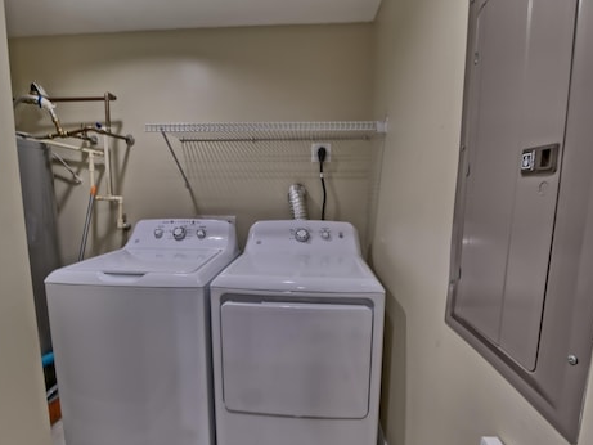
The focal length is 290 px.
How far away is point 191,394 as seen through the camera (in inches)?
47.6

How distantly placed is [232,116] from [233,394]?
5.23 ft

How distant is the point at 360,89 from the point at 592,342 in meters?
1.79

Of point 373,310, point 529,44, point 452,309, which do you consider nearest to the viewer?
point 529,44

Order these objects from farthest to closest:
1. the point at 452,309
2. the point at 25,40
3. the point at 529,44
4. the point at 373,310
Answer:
1. the point at 25,40
2. the point at 373,310
3. the point at 452,309
4. the point at 529,44

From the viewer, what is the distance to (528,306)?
0.50 meters

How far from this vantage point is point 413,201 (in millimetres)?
1119

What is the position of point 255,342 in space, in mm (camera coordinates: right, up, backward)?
(-168, -487, -1161)

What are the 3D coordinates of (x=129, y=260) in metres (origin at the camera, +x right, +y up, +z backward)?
(-0.86, -0.20, -1.47)

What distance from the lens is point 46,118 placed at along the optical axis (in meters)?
2.02

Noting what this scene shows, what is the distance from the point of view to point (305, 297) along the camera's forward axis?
1.15 meters

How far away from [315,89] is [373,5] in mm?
524

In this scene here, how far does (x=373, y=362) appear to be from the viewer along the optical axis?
3.78ft

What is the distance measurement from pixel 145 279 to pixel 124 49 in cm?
164

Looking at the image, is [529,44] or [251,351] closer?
[529,44]

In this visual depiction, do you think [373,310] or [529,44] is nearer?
[529,44]

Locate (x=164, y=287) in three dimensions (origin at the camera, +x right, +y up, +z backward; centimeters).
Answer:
(-54, -27, -117)

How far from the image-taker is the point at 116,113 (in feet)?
6.42

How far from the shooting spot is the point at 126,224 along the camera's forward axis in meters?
2.00

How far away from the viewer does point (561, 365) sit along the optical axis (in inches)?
17.1

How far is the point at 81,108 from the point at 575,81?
2.48 meters

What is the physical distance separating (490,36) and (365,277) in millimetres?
856

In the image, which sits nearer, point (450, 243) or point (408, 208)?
point (450, 243)
